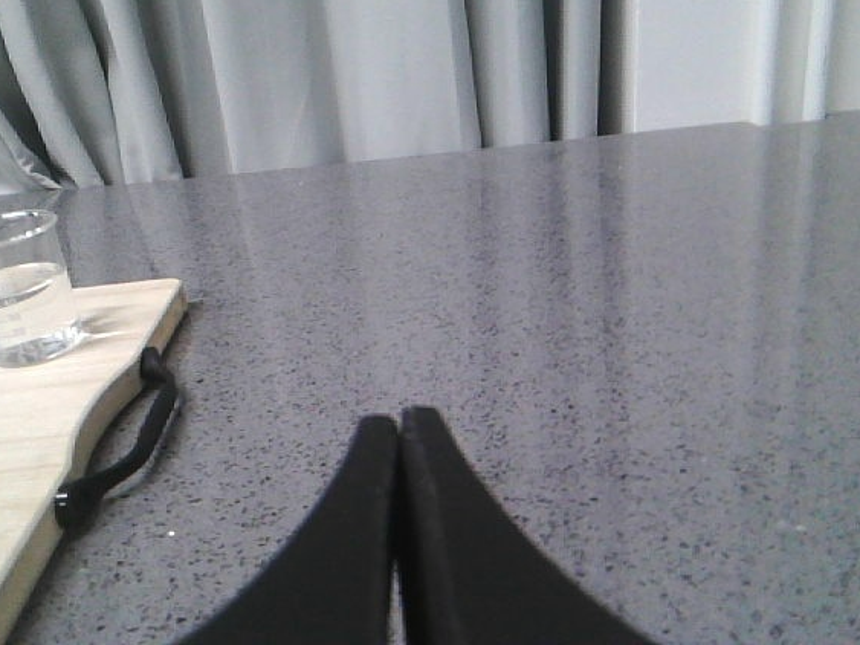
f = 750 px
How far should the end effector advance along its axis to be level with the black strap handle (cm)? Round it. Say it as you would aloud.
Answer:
twelve centimetres
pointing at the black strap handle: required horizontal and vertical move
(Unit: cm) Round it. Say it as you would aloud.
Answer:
eleven centimetres to the left and ten centimetres down
